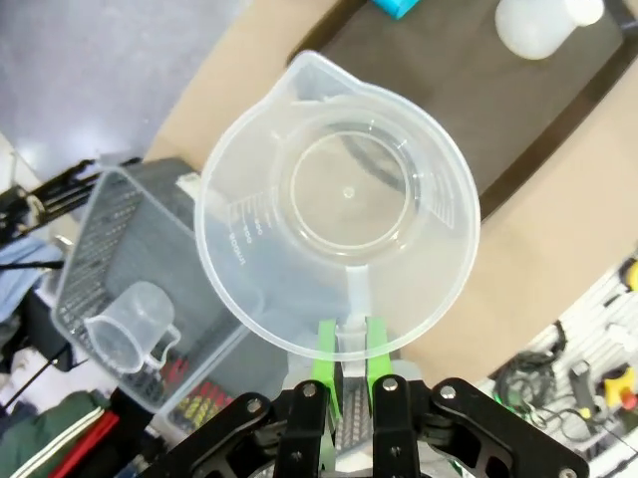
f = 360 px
Comparing how far the grey basket at pixel (130, 288) and the point at (464, 106) are from the camera, the farther is the grey basket at pixel (130, 288).
Comparing how far the point at (139, 86) and the point at (552, 156) are from the camera, the farther is the point at (139, 86).
Comparing how far the point at (138, 133) and the point at (619, 380) are from the camera, the farther is the point at (138, 133).
Seen from the camera, the point at (97, 59) lies at a depth of fifty inches.
The camera is separated from the point at (114, 65) by fifty inches.
